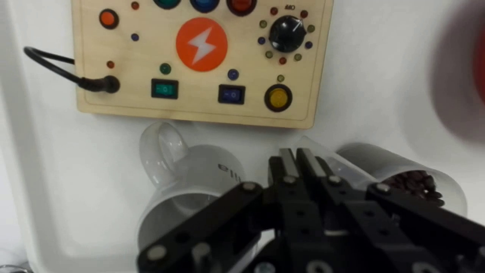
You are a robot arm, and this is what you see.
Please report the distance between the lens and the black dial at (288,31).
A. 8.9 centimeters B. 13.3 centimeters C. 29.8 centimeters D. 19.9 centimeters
D.

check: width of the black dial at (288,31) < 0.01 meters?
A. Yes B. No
B.

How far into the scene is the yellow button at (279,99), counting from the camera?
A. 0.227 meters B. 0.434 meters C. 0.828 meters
A.

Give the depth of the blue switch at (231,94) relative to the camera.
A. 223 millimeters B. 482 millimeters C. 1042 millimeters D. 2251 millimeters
A.

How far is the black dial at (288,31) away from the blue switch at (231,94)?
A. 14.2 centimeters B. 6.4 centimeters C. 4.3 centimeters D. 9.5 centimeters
B.

